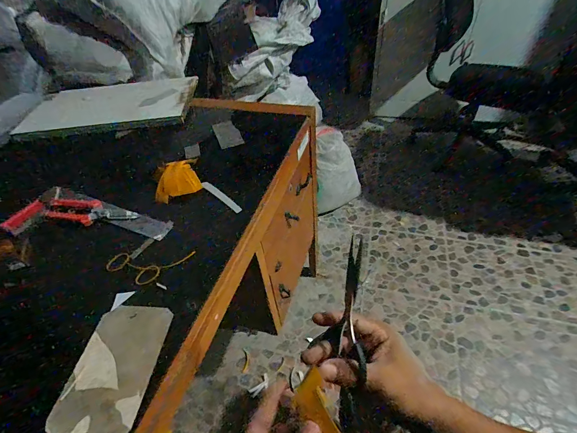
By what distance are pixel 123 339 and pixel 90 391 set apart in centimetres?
6.2

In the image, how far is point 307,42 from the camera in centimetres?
124.6

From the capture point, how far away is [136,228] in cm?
53.1

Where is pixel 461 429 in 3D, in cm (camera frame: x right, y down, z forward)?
(19.3, 23.9, 34.3)

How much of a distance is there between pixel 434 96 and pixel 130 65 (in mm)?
1608

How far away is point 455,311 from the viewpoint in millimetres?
1142

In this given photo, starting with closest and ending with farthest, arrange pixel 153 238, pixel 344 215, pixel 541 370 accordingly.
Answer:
pixel 153 238, pixel 541 370, pixel 344 215

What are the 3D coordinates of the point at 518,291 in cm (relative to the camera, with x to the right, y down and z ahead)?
(88.6, 28.8, 117.9)

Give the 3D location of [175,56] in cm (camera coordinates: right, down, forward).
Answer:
(-42.7, -60.3, 115.7)

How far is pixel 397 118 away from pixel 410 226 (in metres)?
0.860

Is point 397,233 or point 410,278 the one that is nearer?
point 410,278

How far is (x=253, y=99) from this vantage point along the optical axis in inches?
49.86

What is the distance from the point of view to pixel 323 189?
1.462 metres

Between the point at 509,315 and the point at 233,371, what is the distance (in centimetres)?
102.1

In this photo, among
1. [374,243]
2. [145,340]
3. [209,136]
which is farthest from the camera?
[374,243]

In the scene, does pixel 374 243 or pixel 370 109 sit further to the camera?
pixel 370 109

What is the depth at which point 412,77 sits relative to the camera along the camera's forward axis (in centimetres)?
170.2

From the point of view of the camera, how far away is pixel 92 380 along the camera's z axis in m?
0.362

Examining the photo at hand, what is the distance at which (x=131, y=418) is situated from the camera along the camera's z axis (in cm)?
33.5

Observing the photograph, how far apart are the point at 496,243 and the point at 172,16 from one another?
1514 mm

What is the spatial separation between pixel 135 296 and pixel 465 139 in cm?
177.4

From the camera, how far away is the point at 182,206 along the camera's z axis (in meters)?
0.560

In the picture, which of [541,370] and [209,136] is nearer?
[209,136]
